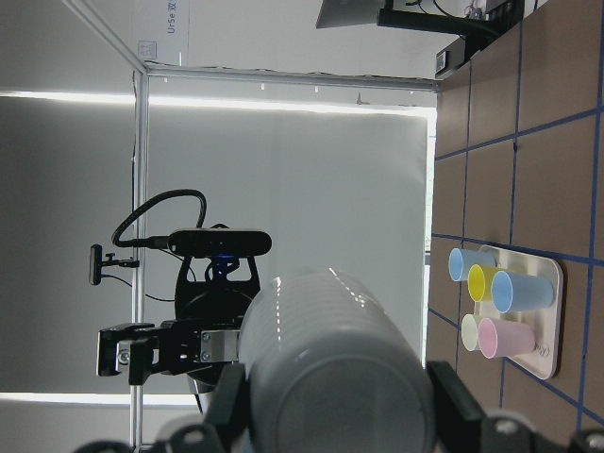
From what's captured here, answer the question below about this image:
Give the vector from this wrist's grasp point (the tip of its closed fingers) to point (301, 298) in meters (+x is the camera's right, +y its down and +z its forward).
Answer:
(-0.013, -0.030, 0.009)

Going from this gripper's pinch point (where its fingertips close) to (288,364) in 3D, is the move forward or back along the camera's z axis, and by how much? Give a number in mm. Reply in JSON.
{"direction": "back", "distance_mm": 27}

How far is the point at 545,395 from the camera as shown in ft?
2.62

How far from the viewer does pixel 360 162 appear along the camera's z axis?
8.265ft

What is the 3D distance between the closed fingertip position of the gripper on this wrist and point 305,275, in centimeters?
5.0

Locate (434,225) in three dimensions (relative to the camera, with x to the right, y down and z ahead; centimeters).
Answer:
(41.3, -0.5, 138.9)

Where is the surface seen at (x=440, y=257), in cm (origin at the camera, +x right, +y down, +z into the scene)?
(41.1, 9.2, 132.4)

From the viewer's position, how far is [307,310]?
0.16 m

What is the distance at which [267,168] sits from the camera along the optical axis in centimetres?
250.9

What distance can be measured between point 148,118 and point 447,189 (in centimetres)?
94.3

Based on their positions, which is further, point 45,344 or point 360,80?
point 45,344

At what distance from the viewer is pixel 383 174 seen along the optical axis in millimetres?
2529

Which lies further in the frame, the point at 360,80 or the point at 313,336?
the point at 360,80

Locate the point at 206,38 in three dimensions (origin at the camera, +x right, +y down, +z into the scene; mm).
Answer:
(-554, -1068, 2486)

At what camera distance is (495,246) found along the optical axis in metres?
0.99

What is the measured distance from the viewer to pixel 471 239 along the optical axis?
3.690 feet

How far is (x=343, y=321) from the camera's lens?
14.2cm

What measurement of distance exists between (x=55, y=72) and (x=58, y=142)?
0.39 metres

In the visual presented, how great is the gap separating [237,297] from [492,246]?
819 mm

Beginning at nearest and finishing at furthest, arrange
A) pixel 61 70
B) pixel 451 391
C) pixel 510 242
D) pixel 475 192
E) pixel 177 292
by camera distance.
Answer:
pixel 451 391 → pixel 177 292 → pixel 510 242 → pixel 475 192 → pixel 61 70

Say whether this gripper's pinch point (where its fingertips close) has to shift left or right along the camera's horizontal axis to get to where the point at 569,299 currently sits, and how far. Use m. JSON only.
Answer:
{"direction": "right", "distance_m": 0.440}

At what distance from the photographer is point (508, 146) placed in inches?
37.71

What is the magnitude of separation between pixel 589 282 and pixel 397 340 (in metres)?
0.70

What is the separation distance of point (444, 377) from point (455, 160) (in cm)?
119.2

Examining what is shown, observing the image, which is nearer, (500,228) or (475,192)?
(500,228)

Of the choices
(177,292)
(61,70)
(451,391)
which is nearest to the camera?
(451,391)
